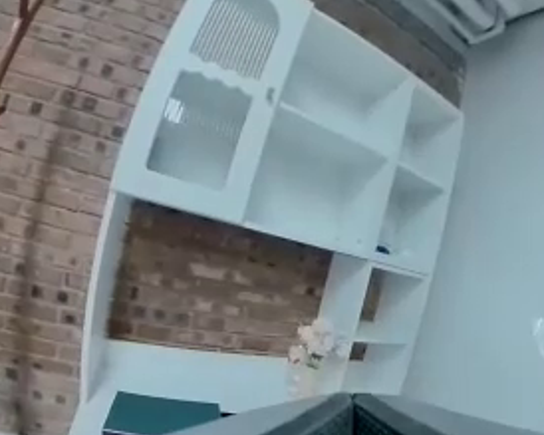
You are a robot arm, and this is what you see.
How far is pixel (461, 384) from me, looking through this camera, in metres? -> About 0.97 metres
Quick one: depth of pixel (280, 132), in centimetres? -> About 93 centimetres
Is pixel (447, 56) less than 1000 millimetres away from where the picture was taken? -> No
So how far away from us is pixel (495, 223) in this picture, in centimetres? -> About 106 centimetres
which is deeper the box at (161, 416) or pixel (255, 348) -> Pixel (255, 348)
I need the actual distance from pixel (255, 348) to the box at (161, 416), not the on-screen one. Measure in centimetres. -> About 54 centimetres
